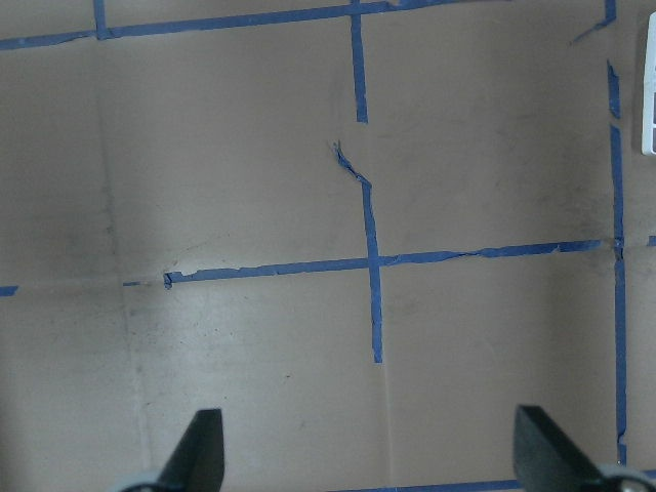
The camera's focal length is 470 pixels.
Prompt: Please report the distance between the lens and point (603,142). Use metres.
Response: Estimated at 0.450 metres.

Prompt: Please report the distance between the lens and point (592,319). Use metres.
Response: Estimated at 0.466 metres.

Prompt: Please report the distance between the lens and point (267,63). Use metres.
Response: Estimated at 0.450 metres.

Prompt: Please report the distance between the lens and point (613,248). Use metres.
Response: Estimated at 0.459 metres.

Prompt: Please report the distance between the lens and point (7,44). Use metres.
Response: Estimated at 0.452 metres.

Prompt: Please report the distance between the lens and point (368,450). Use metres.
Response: Estimated at 0.483 metres.

